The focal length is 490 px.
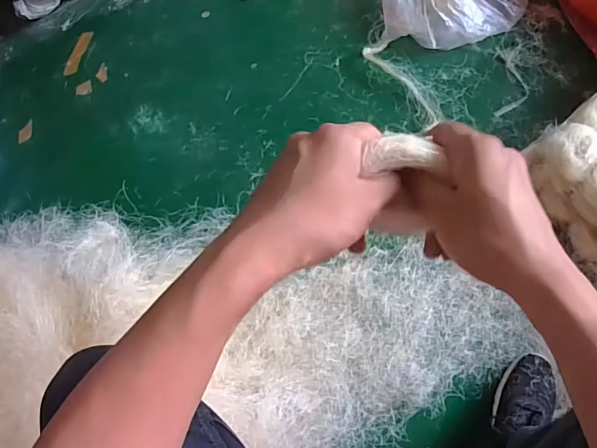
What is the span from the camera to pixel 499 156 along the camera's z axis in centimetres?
27.4

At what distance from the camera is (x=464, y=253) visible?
0.914 ft

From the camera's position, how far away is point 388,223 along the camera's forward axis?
0.318m

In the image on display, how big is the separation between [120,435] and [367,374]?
0.581 metres

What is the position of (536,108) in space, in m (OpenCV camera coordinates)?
(0.488, -0.261, 0.914)

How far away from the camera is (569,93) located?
92.8 centimetres

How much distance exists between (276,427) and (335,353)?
0.156 metres

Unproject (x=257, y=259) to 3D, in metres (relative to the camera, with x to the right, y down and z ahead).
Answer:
(-0.022, 0.019, 0.263)

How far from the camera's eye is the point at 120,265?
28.51 inches

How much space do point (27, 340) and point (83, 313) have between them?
3.85 inches

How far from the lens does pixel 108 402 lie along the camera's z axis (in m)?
0.229

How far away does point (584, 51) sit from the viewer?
3.122ft

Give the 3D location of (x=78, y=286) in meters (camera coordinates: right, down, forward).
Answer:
(-0.330, 0.082, 0.670)

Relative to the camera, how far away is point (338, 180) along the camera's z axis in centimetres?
28.5

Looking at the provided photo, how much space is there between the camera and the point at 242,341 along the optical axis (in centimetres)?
74.8
